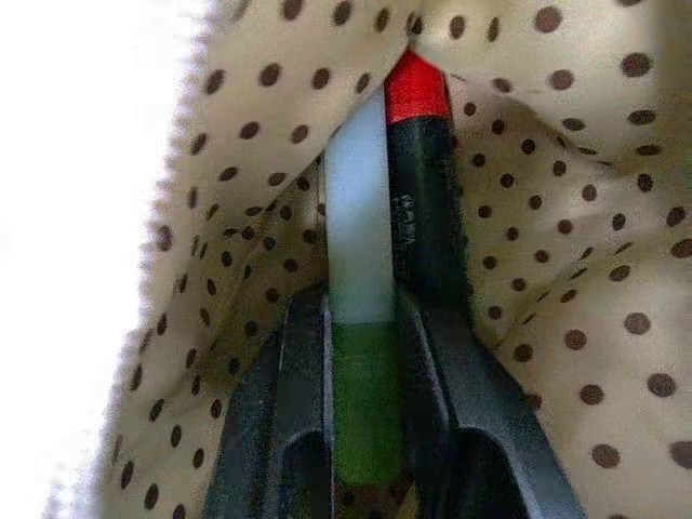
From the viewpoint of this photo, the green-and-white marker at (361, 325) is 9.2 centimeters away.
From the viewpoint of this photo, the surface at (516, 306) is 10.3 centimeters away.
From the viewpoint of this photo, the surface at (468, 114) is 10.9 centimeters away.
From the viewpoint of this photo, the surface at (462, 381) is 6.5 centimeters away.
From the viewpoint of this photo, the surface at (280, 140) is 8.2 centimeters away.
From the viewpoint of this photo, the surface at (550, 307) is 9.3 centimeters away.
